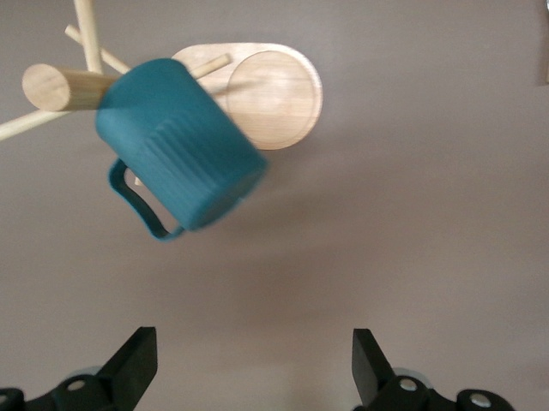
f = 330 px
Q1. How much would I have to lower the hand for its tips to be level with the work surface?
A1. 34.2cm.

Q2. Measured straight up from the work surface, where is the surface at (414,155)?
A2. 0.0cm.

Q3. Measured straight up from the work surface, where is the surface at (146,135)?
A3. 26.9cm.

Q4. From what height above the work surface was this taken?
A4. 47.9cm.

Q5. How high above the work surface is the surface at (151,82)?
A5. 25.4cm.

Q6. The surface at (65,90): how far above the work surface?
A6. 29.0cm.

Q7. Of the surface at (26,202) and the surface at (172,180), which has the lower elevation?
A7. The surface at (26,202).

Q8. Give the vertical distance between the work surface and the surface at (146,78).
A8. 25.3cm.

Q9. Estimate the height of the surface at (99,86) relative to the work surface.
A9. 25.7cm.

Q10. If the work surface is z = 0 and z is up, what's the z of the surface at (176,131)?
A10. 26.8cm.

